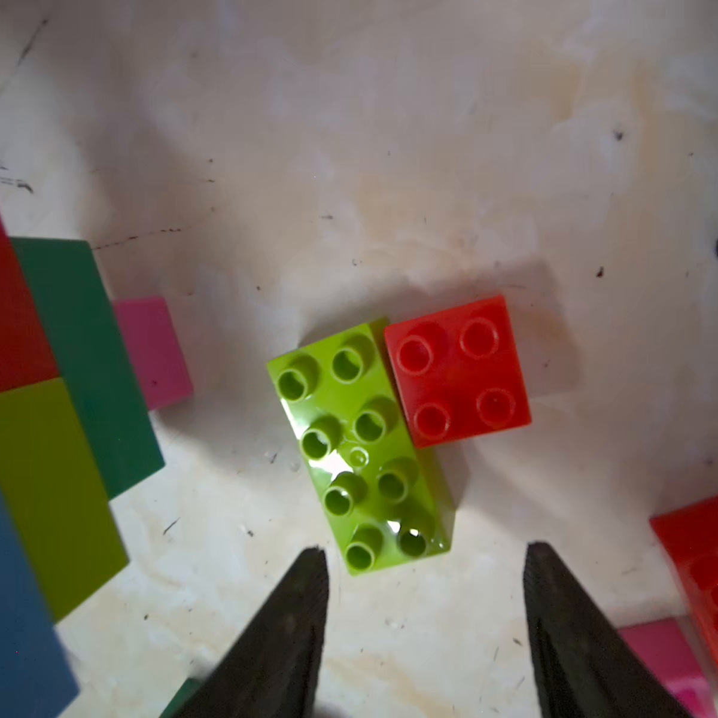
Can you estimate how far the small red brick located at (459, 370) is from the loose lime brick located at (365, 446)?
3.2 centimetres

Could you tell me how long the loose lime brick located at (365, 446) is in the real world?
6.0 centimetres

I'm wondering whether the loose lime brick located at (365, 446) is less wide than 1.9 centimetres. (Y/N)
N

